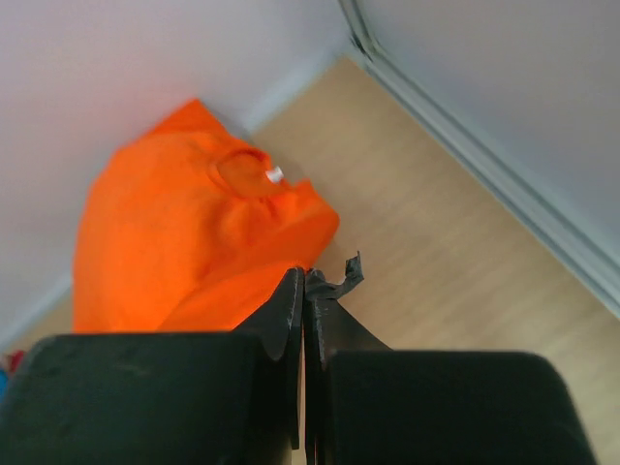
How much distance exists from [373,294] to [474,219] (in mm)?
175

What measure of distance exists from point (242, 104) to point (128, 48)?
0.19m

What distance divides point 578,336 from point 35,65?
0.71 m

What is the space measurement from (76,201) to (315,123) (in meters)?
0.43

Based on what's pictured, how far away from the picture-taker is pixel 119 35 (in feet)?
1.56

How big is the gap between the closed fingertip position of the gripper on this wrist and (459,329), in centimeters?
39.4

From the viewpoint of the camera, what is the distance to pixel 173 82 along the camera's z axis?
551 mm

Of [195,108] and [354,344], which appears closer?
[354,344]

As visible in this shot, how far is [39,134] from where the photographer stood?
51.6cm

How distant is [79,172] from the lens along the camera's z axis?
0.58 meters

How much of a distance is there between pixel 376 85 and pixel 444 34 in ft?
0.87

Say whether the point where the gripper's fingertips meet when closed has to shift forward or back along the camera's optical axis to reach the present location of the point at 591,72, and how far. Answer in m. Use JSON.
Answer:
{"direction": "forward", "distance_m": 0.133}

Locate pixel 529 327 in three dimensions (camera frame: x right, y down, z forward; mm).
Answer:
(258, 114, 446)

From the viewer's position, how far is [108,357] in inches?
1.29

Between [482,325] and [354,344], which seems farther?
[482,325]

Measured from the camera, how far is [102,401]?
0.100 ft

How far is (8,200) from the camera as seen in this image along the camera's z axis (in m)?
0.56

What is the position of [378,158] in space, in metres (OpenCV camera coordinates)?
(0.111, -0.122, 0.629)

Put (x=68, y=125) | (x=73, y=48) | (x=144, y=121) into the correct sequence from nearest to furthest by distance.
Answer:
1. (x=73, y=48)
2. (x=68, y=125)
3. (x=144, y=121)

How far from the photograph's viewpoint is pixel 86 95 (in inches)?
19.99

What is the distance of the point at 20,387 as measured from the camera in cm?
3.2

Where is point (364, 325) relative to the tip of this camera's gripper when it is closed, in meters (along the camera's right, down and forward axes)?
(0.078, 0.113, 0.384)

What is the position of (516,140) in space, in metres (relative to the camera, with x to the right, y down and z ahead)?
(0.244, -0.108, 0.448)

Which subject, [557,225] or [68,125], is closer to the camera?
[557,225]

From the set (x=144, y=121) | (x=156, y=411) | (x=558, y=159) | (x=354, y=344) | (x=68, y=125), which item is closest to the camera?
(x=156, y=411)

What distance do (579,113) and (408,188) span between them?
10.87 inches

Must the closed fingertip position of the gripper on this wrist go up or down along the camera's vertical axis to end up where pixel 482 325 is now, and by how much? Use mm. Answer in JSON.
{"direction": "down", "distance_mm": 98}
